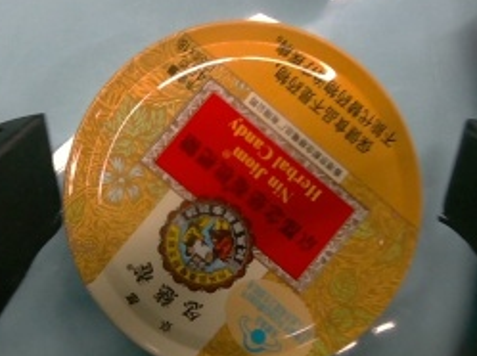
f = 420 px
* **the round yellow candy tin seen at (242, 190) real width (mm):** 67
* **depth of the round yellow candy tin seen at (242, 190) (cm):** 7.7
